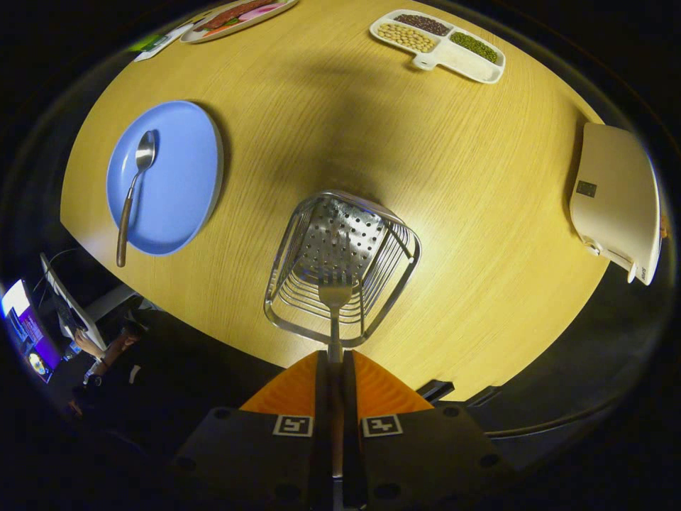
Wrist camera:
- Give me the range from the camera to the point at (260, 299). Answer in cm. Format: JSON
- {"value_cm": 27}
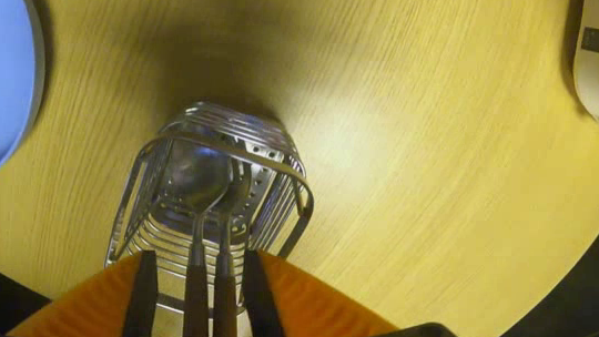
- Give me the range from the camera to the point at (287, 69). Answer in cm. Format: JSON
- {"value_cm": 22}
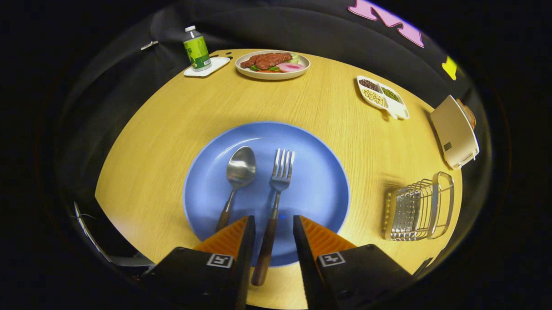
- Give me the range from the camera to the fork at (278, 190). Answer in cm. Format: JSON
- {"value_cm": 18}
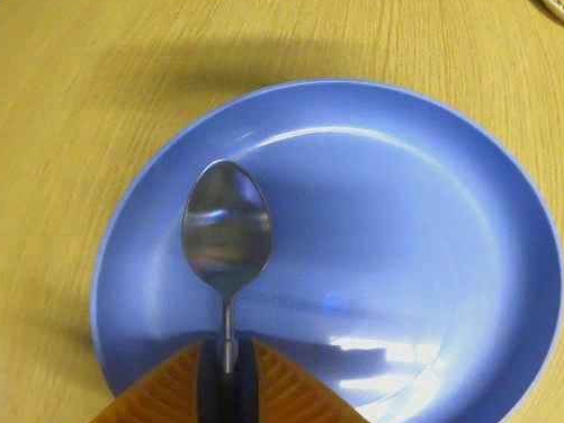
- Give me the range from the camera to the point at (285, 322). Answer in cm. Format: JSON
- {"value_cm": 15}
